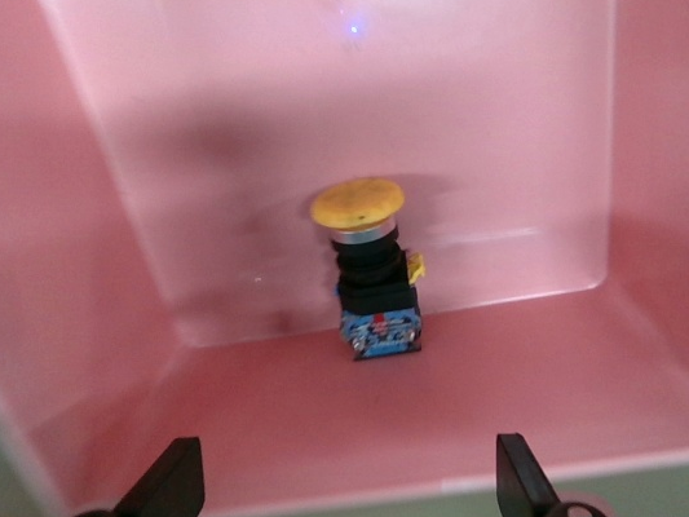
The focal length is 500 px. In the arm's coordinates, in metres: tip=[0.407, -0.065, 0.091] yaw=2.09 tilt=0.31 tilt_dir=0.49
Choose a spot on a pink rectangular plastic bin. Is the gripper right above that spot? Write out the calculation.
Pink rectangular plastic bin: at (577, 111)
Spot straight below the gripper: (358, 329)
Offset right in the image ≈ 0.095 m
Offset up in the image ≈ 0.091 m
Image right, in the arm's axes = (cos(yaw), sin(yaw)) = (cos(2.09), sin(2.09)) = (-0.496, 0.868)
Image up, in the arm's axes = (-sin(yaw), cos(yaw)) = (-0.868, -0.496)
Move = offset right × image right + offset up × image up = 0.095 × (-0.496, 0.868) + 0.091 × (-0.868, -0.496) = (-0.126, 0.037) m
New position = tip + move = (0.407, -0.065) + (-0.126, 0.037) = (0.281, -0.028) m
Length of the move = √((-0.126)² + 0.037²) = 0.131 m
Lined up (within 0.02 m)? 0.131 ≥ 0.02, so no
